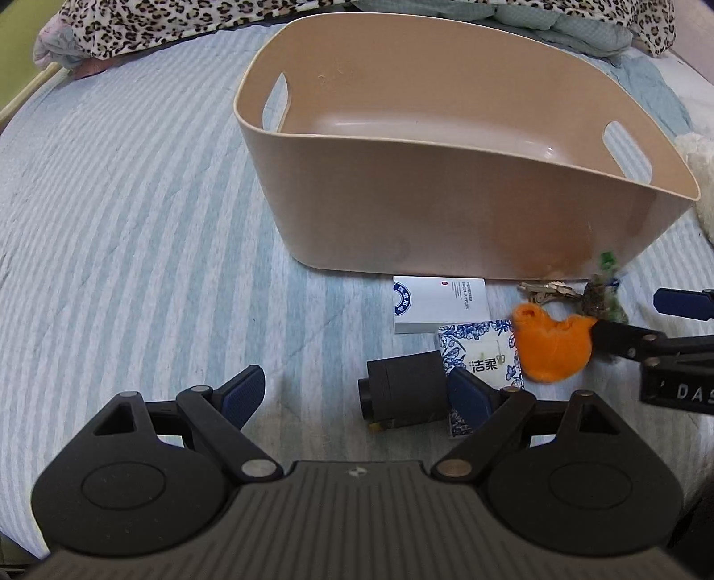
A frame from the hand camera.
- depth of pixel 544,212 (cm): 14.0
- sensor-to-pixel 450,428 distance (cm): 17.0
- closer to camera (pixel 387,185 vs pixel 338,100): pixel 387,185
- real distance pixel 450,428 to pixel 378,217 (cm): 12.0
